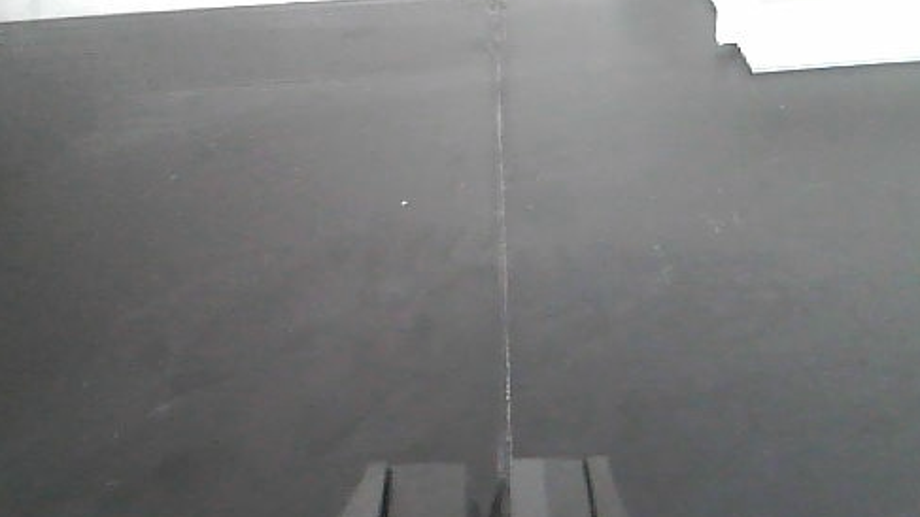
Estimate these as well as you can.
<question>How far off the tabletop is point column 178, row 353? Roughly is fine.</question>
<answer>It's 0 centimetres up.</answer>
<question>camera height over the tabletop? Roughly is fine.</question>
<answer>The camera is at 23 centimetres.</answer>
